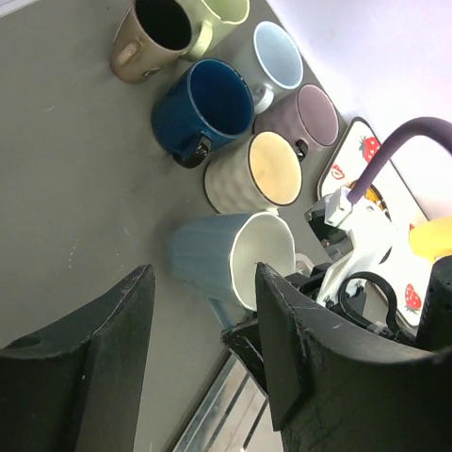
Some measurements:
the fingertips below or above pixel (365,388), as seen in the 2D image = above
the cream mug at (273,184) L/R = right
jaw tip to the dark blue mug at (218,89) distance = 12.9 in
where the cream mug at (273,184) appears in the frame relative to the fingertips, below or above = above
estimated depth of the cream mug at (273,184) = 18.0 in
